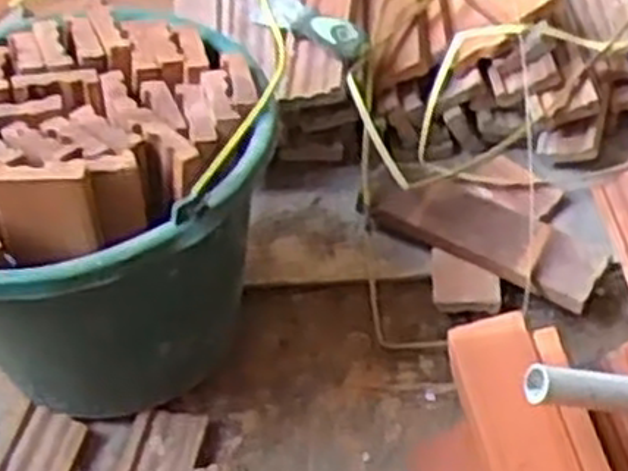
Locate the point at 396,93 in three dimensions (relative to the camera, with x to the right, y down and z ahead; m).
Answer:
(0.078, -0.134, 1.002)

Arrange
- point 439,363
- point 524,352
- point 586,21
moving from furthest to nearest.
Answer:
point 586,21 → point 439,363 → point 524,352

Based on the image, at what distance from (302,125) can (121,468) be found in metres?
0.37

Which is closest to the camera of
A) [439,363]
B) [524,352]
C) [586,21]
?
[524,352]

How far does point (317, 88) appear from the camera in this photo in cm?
99.3

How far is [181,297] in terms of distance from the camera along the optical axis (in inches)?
30.66

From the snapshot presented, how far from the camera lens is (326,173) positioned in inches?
41.41

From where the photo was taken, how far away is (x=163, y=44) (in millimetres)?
828

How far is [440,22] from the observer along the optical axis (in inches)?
40.08

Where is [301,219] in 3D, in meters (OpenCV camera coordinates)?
(-0.012, -0.015, 1.013)

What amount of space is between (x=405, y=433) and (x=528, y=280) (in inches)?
6.94

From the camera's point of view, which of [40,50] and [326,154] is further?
[326,154]

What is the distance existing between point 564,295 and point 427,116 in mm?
225

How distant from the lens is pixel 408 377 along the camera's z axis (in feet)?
2.99

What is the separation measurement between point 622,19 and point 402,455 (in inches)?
20.06

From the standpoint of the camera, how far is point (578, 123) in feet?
3.32

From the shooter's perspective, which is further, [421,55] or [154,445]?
[421,55]

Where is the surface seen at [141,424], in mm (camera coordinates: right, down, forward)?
(-141, 155, 871)

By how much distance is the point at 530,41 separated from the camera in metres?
1.00

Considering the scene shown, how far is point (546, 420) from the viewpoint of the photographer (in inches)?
30.02

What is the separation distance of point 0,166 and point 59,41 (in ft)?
0.48

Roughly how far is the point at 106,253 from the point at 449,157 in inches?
18.39
